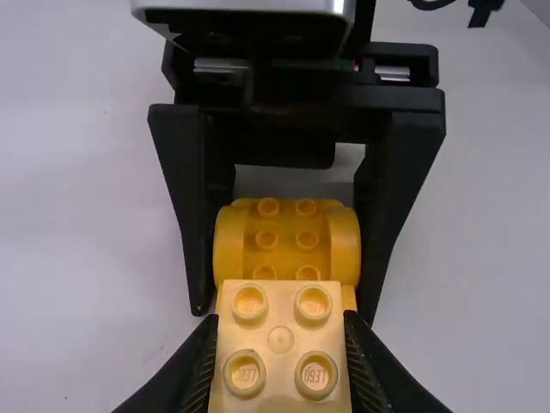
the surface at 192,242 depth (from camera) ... 12.5 centimeters.
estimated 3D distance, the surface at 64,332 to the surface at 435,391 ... 14.7 centimeters.
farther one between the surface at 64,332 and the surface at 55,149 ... The surface at 55,149.
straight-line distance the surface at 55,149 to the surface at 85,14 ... 18.0 centimeters.
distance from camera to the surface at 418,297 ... 14.6 centimeters.
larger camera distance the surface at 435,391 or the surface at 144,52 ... The surface at 144,52.
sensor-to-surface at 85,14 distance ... 30.1 centimeters.
